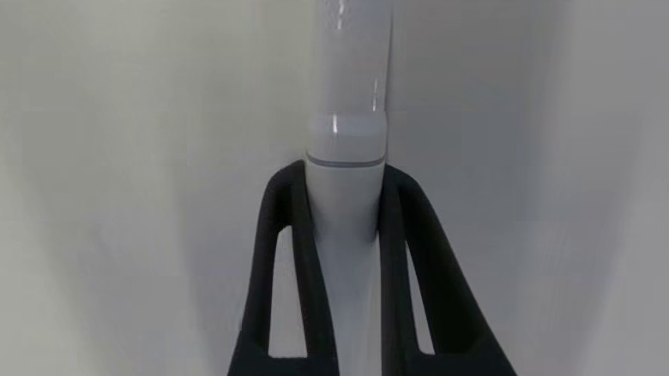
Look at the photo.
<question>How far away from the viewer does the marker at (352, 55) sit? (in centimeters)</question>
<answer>10.3 cm</answer>
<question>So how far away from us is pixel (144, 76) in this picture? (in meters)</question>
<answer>0.123 m</answer>
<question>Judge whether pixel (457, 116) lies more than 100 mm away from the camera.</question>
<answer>Yes</answer>
